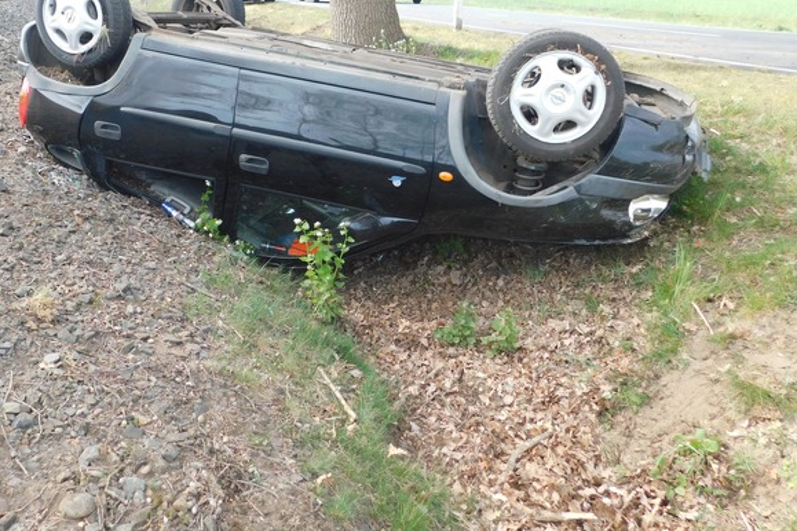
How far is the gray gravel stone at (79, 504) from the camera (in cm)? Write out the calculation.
Edges: (58, 506), (96, 506)
Physical span ≈ 12.3 cm
Apparent span = 96 - 58 = 38 px
Focal length ≈ 650 px
Depth = focal length · physical span / apparent span = 650 · 12.3 / 38 = 210.4 cm
